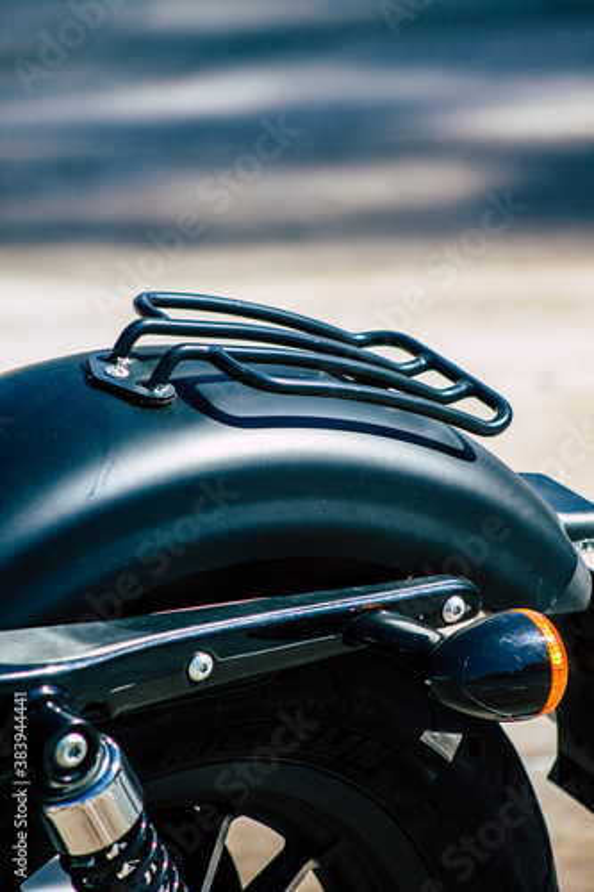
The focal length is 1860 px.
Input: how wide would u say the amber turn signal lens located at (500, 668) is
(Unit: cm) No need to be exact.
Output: 6
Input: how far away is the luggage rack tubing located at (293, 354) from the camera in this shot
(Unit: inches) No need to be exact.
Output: 47
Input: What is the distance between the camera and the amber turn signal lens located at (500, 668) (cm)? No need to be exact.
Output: 109
